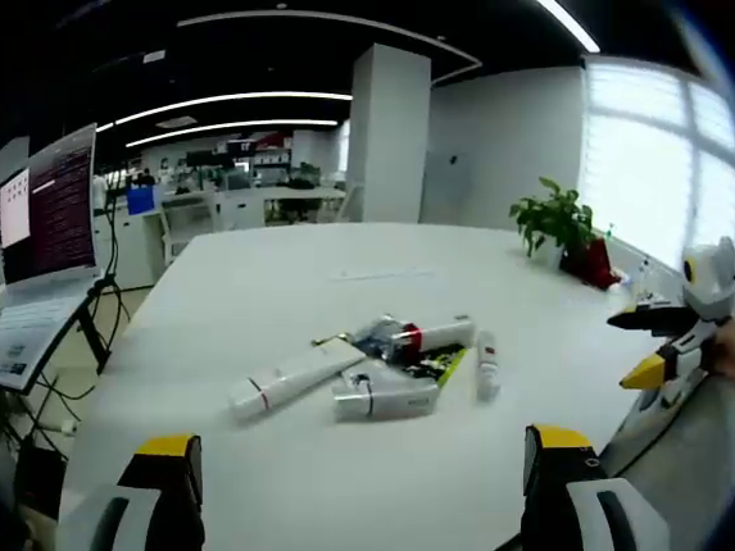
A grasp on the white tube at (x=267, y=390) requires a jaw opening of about 4 centimeters.
